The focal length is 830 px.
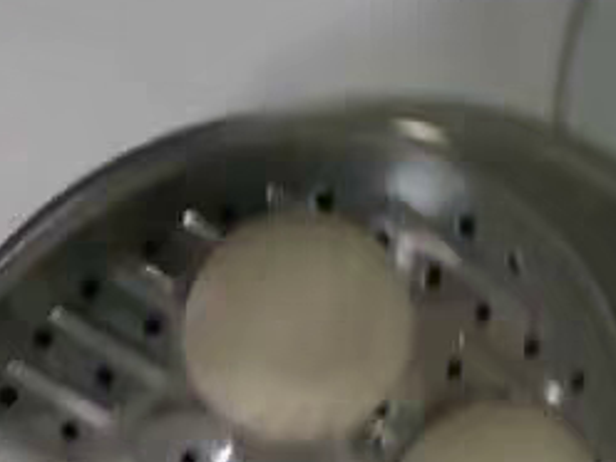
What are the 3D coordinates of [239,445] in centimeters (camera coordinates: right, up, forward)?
(-2.5, -7.6, 28.7)

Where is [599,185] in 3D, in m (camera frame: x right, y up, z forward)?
(0.080, 0.012, 0.245)

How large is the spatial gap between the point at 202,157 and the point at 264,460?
4.36 inches

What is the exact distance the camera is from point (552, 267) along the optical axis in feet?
1.052

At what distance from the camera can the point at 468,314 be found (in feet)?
1.022

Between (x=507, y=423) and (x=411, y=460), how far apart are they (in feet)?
0.118

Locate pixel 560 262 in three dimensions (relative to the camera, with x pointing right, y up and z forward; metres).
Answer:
(0.092, -0.013, 0.321)

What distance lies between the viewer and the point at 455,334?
31.1cm

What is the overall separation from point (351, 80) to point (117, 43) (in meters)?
0.122

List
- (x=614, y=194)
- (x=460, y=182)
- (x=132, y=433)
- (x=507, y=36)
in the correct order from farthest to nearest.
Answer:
1. (x=507, y=36)
2. (x=460, y=182)
3. (x=132, y=433)
4. (x=614, y=194)

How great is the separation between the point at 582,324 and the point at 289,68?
196 mm

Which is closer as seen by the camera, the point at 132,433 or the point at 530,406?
the point at 132,433

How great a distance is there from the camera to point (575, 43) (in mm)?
482

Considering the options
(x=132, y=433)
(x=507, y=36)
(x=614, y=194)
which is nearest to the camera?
(x=614, y=194)

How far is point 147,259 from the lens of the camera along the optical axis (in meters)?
0.272

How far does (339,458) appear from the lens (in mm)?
299

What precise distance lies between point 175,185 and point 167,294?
0.037 meters

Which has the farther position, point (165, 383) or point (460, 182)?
point (460, 182)

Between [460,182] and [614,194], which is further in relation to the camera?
[460,182]

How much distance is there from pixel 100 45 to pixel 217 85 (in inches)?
2.41

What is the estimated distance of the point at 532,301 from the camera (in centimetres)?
31.9

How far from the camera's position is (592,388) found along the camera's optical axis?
329mm

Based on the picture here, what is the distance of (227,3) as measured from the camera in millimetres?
423
